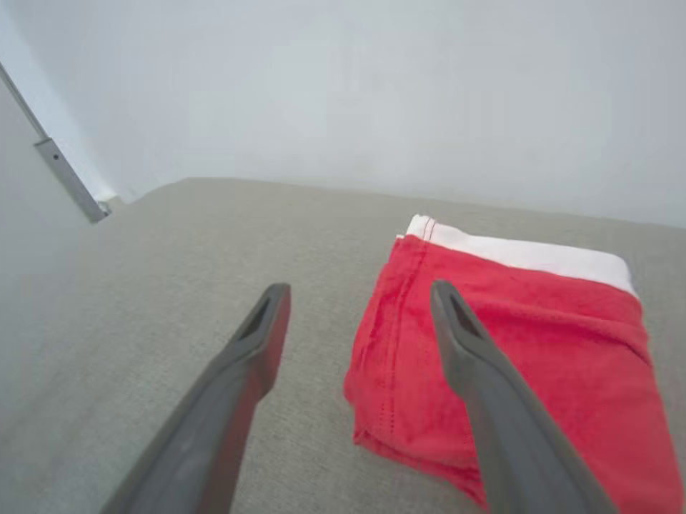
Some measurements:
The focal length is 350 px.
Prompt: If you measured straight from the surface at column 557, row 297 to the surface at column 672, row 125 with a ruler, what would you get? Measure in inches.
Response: roughly 14.6 inches

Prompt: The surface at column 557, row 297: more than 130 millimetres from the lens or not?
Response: yes

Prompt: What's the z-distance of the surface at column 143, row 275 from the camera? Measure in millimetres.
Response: Around 403 millimetres.

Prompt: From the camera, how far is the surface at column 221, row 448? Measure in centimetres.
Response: I'd estimate 6.3 centimetres.

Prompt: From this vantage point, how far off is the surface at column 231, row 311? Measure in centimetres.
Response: Somewhere near 31.8 centimetres.

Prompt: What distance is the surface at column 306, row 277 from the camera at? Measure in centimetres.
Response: The surface at column 306, row 277 sits about 33.5 centimetres away.

